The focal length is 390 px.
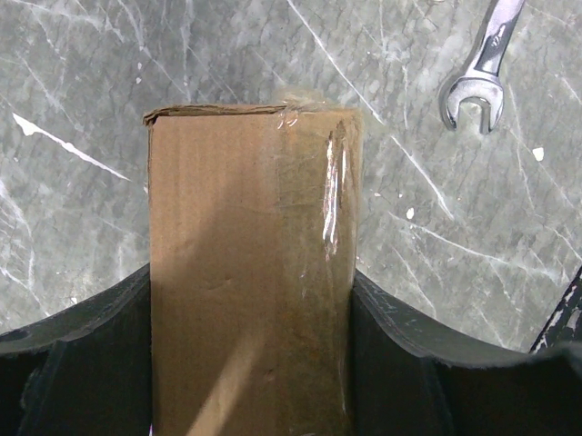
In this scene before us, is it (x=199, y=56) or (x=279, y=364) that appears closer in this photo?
(x=279, y=364)

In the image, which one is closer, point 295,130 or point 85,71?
point 295,130

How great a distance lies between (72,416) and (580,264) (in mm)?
352

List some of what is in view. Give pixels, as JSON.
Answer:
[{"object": "clear tape", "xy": [333, 195]}]

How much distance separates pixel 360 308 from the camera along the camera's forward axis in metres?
0.108

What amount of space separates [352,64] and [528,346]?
0.833 feet

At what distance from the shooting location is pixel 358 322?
0.361ft

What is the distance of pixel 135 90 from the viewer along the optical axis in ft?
0.946

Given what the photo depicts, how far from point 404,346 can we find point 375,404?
0.028 metres

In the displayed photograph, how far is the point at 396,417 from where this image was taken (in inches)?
3.11

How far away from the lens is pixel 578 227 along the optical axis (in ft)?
1.003

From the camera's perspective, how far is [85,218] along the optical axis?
0.949 ft

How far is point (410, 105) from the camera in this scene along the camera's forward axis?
11.72 inches

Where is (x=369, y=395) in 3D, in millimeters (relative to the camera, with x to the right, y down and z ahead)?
(20, 45, 99)

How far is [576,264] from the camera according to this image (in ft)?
1.004

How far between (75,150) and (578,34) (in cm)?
38.7

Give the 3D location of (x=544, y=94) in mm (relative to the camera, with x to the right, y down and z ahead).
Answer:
(190, -93, 302)
